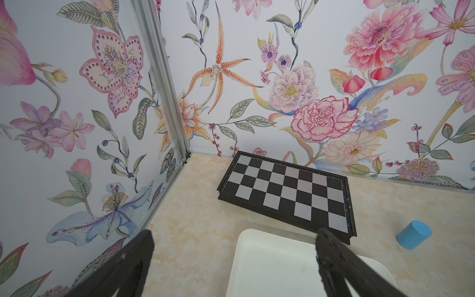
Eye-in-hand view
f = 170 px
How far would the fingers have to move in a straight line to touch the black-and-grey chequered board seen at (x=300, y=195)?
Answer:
360 mm
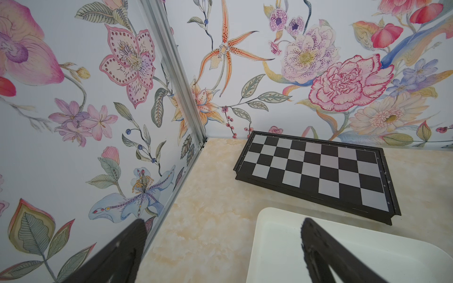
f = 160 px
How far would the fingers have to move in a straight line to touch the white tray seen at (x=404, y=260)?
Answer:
351 mm
